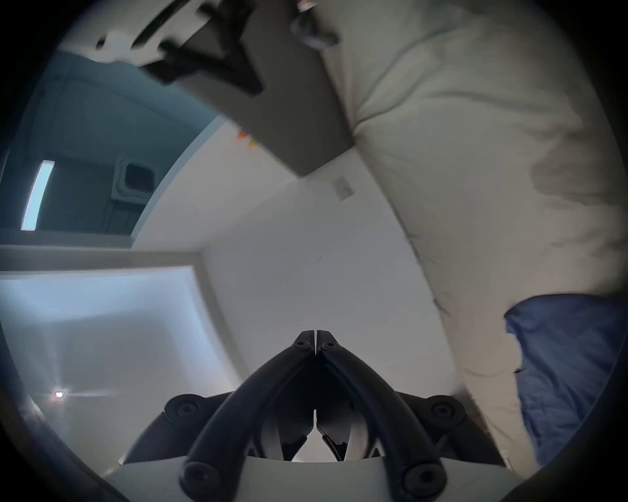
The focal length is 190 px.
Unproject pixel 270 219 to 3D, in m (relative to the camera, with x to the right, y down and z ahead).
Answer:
(-0.379, -0.285, 1.570)

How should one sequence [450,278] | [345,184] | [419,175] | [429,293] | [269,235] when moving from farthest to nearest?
[269,235], [345,184], [429,293], [450,278], [419,175]

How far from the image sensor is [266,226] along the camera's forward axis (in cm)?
158.3

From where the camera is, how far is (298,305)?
147.3 centimetres

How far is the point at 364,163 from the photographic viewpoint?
116.3 centimetres

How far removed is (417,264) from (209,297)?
6.312 feet

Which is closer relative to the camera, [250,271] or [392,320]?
[392,320]

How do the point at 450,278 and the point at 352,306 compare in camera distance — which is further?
the point at 352,306

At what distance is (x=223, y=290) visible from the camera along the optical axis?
1761 mm

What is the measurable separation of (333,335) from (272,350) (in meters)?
0.63

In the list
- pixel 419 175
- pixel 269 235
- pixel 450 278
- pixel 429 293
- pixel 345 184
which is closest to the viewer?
pixel 419 175

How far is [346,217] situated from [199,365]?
1.86 meters

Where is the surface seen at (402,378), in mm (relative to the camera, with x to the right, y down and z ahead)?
(709, 1023, 1162)

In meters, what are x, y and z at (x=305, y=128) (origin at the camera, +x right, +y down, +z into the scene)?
(-0.052, -0.686, 0.888)

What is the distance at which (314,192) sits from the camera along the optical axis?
1.43 meters

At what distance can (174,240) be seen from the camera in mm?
1140

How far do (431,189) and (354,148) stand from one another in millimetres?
750

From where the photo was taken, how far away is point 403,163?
0.59m

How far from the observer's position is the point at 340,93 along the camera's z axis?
564 millimetres

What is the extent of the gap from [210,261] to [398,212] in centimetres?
183.0

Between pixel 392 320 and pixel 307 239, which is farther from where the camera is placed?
pixel 307 239

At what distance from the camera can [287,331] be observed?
1.50m

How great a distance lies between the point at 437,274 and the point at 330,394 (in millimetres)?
1228
